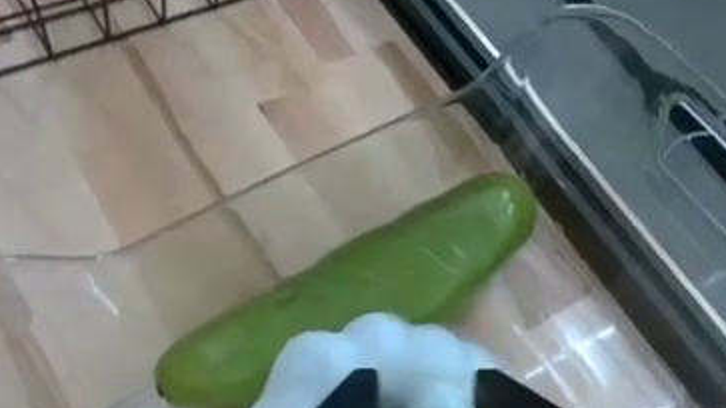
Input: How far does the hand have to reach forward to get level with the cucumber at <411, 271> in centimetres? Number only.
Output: 13.1
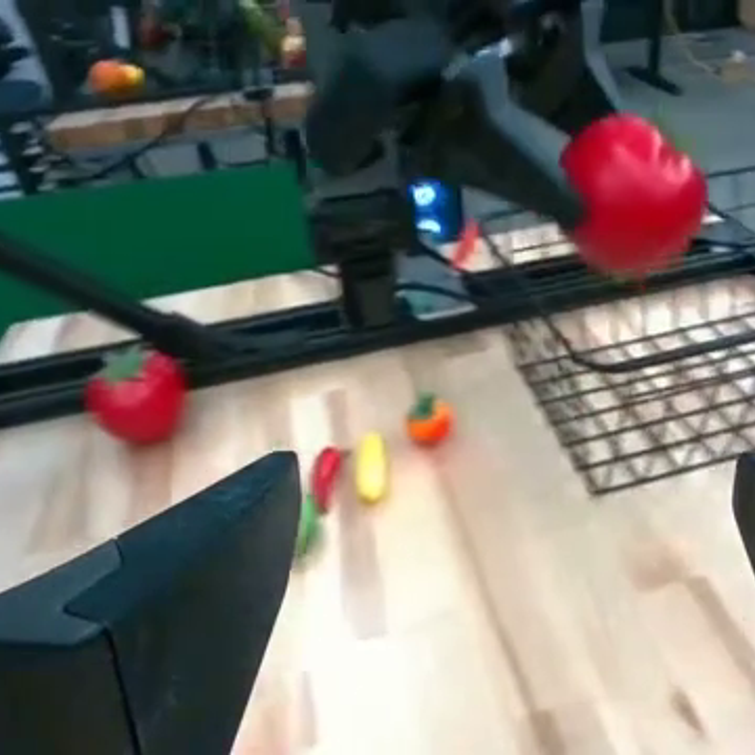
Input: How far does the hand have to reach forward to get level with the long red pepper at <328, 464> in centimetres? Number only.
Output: 31.9
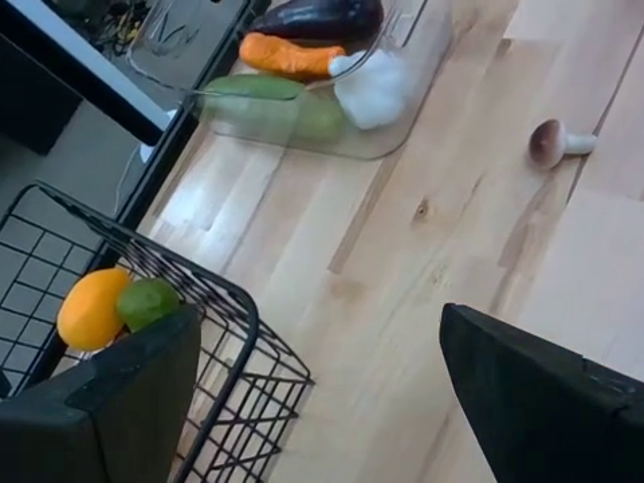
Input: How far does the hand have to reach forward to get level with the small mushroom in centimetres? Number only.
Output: 17.3
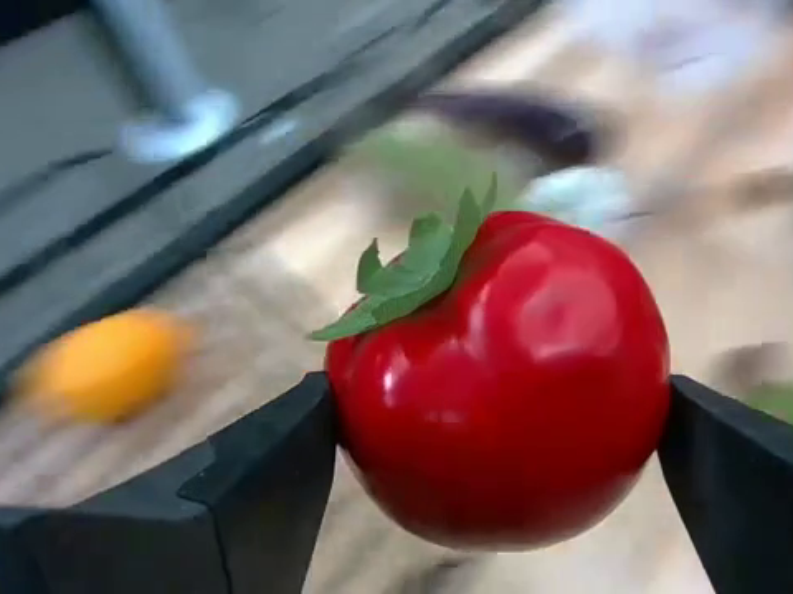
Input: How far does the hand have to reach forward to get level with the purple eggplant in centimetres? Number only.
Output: 33.8
